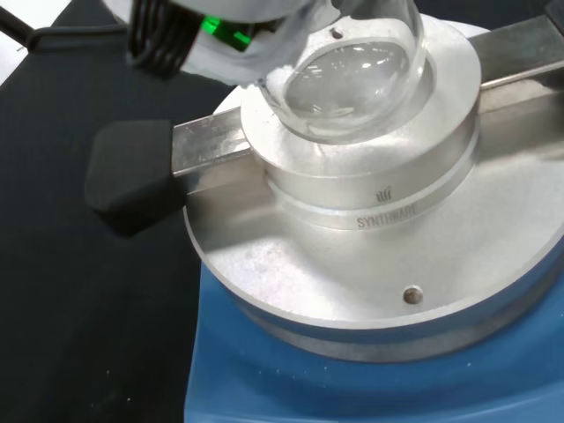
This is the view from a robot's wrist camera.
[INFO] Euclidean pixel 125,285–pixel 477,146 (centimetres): 21.0
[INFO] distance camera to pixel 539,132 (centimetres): 17.4
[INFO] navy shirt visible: false
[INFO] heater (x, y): 370,265
